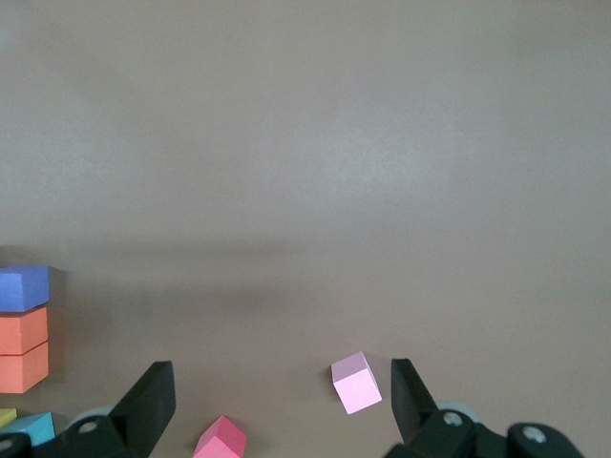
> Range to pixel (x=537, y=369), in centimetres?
64.4 centimeters
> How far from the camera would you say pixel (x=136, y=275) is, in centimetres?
62.8 centimeters
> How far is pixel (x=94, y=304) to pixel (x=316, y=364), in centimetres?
39.9 centimeters
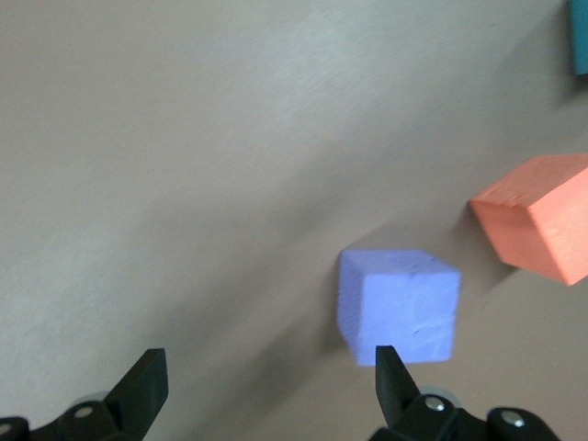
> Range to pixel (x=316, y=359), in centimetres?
27.6 centimeters
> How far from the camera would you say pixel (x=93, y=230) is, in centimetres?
24.5 centimeters
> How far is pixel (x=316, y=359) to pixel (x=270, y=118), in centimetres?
18.4 centimeters
